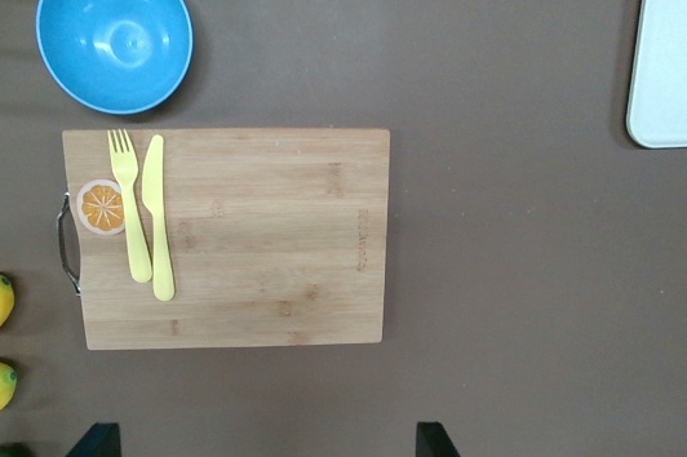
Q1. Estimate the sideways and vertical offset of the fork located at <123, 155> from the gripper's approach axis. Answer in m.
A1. 0.167 left, 0.121 up

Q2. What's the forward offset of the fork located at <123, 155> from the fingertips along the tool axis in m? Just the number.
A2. 0.342

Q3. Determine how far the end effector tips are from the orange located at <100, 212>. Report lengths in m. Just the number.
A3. 0.405

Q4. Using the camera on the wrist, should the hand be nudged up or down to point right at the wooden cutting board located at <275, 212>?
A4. up

